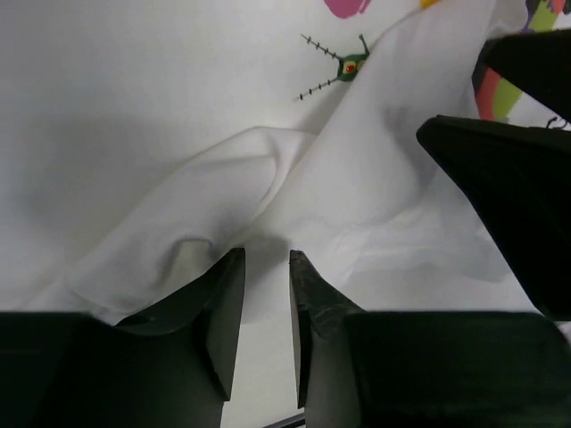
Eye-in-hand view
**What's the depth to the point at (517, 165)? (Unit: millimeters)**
~109 mm

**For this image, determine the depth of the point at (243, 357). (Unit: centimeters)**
~24.2 cm

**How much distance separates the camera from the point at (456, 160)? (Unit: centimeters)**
~12.6 cm

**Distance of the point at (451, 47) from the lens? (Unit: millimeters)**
~154 mm

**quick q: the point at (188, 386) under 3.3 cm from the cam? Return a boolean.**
false

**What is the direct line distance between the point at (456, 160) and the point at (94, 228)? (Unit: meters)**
~0.140 m

